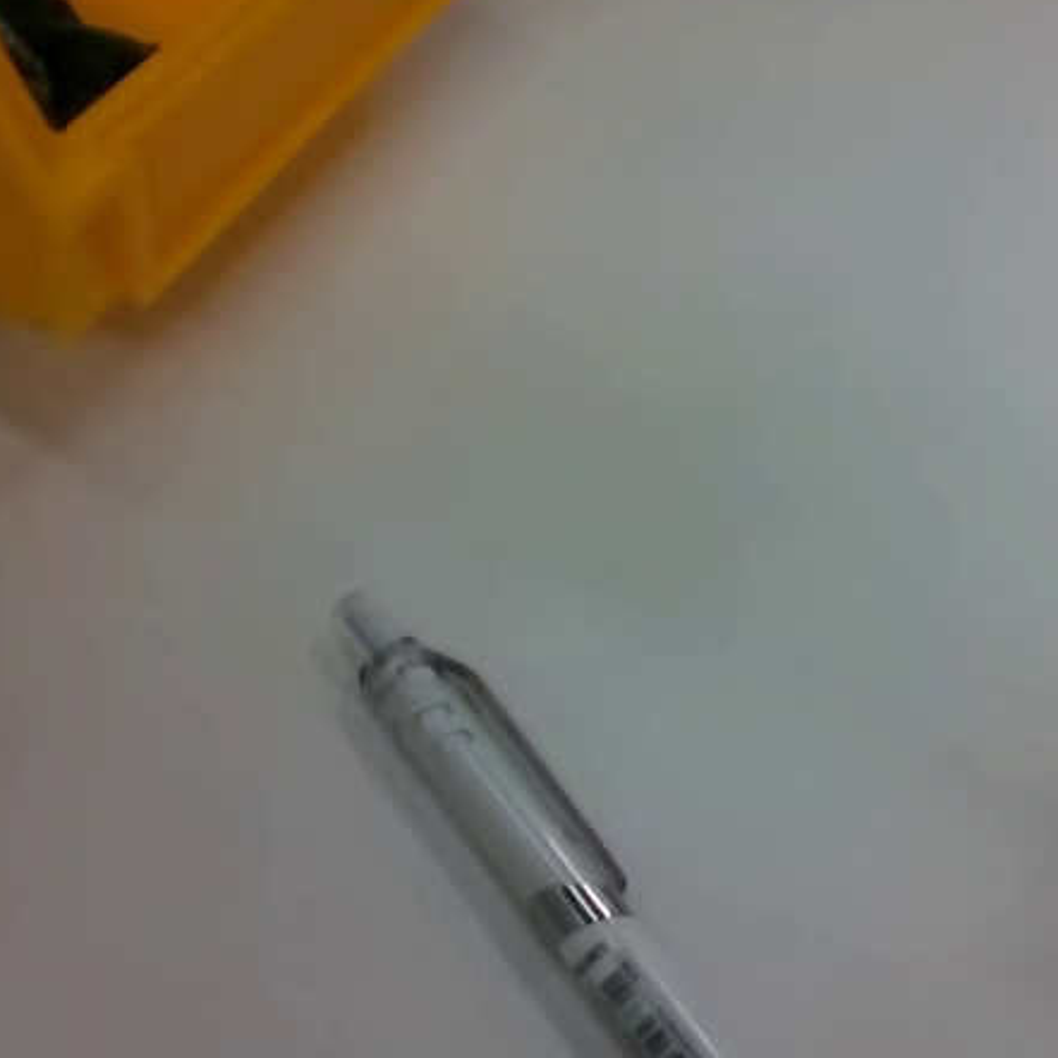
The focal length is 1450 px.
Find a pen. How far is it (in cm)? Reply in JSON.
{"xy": [434, 704], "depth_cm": 21.6}
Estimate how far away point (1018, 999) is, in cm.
21.6
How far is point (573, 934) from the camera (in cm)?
20.1
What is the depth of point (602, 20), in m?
0.322
